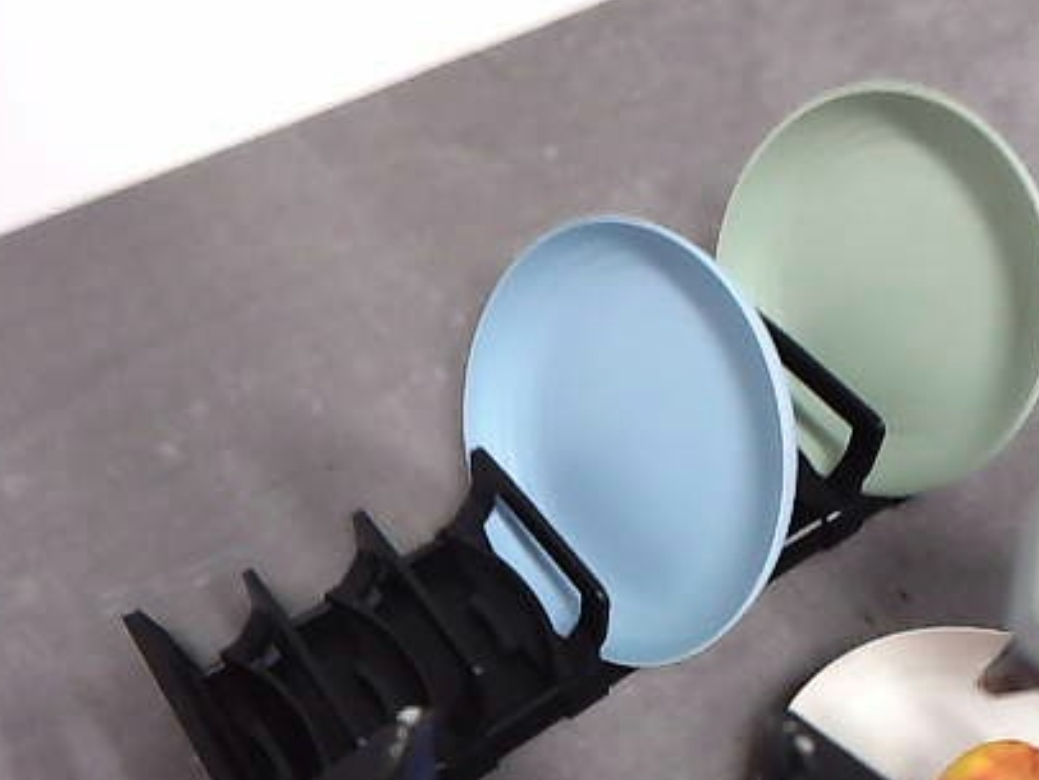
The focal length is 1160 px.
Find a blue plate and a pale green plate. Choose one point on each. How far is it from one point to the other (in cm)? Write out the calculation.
Blue plate: at (630, 441), depth ≈ 54.2 cm
Pale green plate: at (891, 287), depth ≈ 58.8 cm
Gap across the image ≈ 15.5 cm
Depth gap = 58.8 - 54.2 = 4.6 cm
Straight-line distance = √(gap across the image² + depth gap²) = √(15.5² + 4.6²) = 16.2 cm
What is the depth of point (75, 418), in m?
0.663
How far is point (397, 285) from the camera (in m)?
0.731
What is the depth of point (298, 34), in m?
0.794
